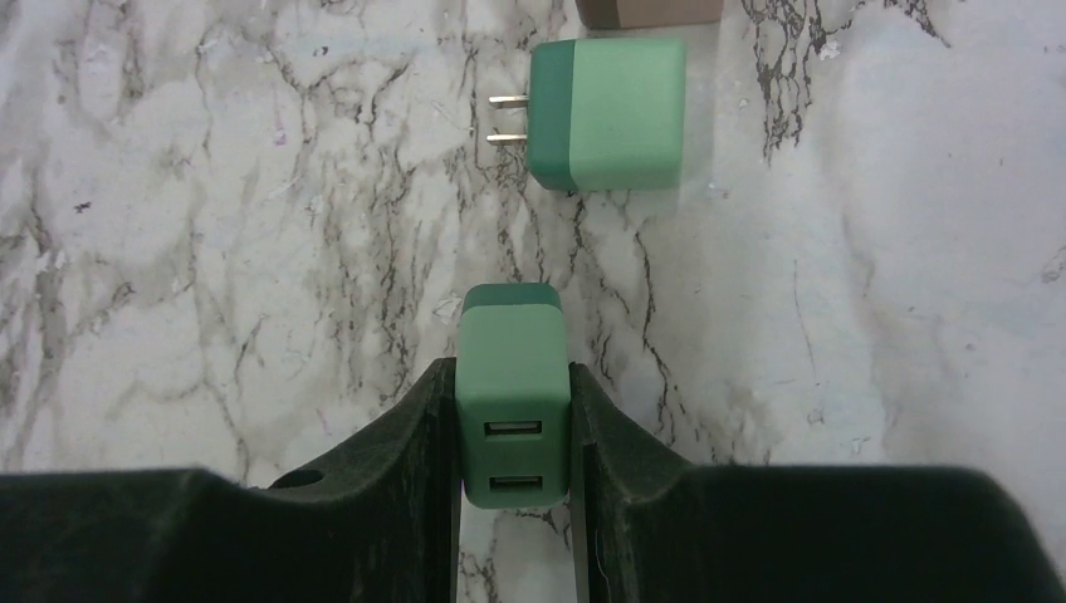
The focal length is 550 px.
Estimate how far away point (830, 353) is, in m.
0.16
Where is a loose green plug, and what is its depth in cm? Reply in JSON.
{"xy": [606, 113], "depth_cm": 15.6}
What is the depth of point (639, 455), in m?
0.08
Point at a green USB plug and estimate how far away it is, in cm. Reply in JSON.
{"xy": [512, 402], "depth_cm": 11.9}
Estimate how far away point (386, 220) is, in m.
0.20
